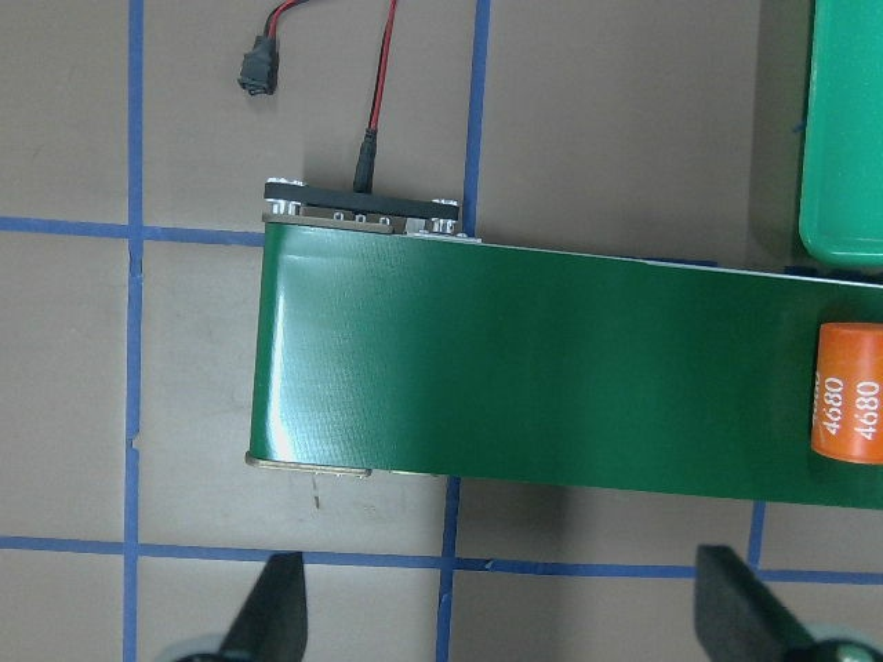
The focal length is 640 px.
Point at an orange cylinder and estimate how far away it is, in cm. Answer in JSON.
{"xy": [847, 435], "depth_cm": 39.0}
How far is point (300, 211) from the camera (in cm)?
39.7
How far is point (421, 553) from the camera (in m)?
0.493
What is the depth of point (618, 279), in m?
0.400
